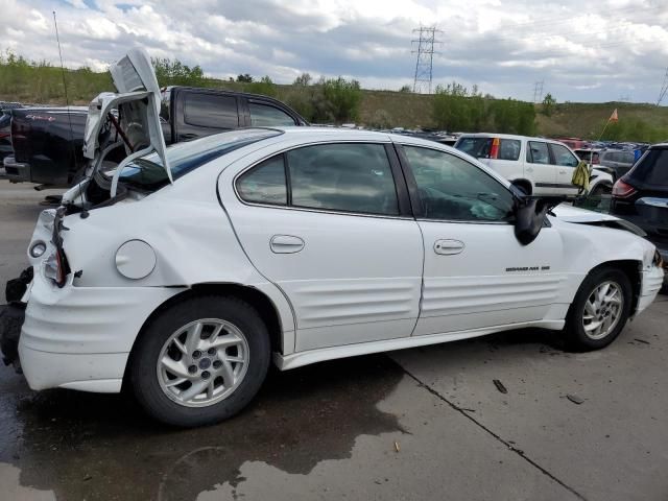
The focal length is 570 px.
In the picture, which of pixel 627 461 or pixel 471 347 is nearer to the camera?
pixel 627 461

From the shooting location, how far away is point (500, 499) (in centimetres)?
267

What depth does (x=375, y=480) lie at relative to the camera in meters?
2.75

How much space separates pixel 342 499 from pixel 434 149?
2256 millimetres

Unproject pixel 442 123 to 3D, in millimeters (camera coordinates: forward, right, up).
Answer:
(64312, 12176, 14294)

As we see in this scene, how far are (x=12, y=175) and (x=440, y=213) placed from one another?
300 inches

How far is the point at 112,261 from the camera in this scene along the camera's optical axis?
2.67 metres

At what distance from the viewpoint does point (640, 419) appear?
3.52m

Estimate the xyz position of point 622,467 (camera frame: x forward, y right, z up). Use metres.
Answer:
(3.00, 1.52, -1.14)

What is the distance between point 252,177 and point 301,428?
1.41m

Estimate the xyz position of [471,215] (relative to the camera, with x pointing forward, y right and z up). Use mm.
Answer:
(3805, 915, 233)

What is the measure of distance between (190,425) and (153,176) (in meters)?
1.35

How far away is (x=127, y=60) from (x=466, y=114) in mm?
62650

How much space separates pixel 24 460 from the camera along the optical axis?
271cm

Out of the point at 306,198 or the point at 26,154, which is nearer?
the point at 306,198

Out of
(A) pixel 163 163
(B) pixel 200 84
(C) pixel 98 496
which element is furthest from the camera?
(B) pixel 200 84

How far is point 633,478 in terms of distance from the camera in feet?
9.54

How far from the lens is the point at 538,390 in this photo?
3828 millimetres

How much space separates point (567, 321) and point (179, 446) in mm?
3026

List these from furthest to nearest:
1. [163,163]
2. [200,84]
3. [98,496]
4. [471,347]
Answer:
[200,84], [471,347], [163,163], [98,496]

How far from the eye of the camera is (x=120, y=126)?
3449 millimetres

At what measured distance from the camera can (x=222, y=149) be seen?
326 cm

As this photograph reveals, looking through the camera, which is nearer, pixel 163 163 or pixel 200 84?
pixel 163 163
